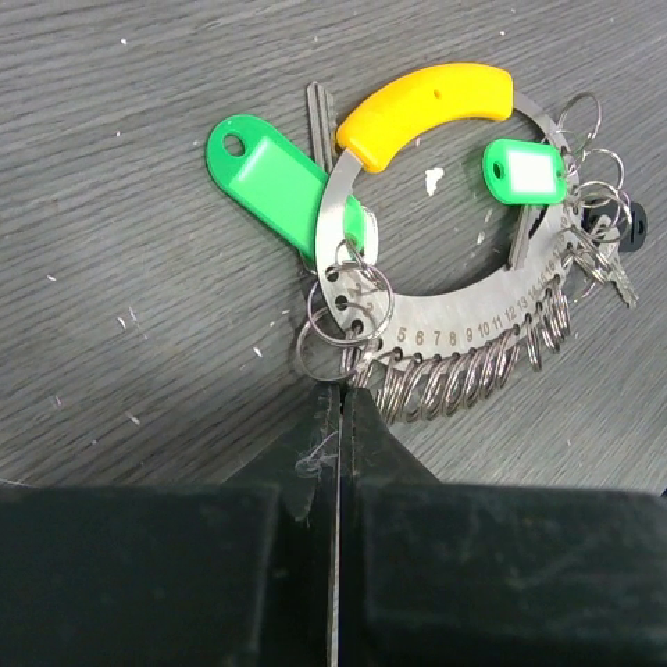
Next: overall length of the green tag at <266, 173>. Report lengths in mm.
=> 33mm
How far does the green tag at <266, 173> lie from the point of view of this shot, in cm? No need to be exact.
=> 13cm
